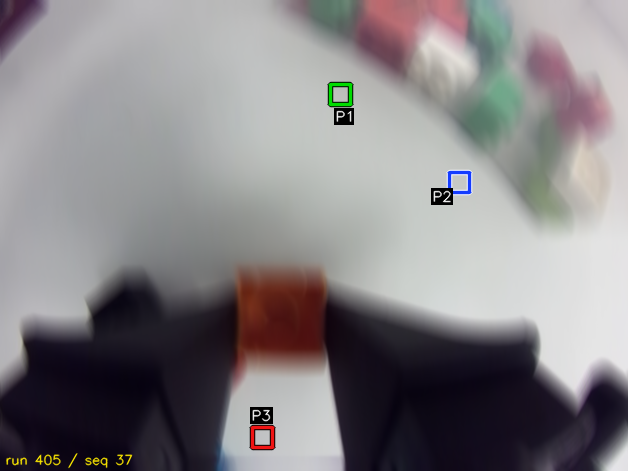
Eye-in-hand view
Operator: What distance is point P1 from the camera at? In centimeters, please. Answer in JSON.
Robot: {"value_cm": 14.8}
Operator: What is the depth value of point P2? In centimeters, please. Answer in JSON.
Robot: {"value_cm": 14.2}
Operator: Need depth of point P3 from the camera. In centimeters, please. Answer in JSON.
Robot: {"value_cm": 12.3}
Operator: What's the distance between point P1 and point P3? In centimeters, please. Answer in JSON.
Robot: {"value_cm": 18.4}
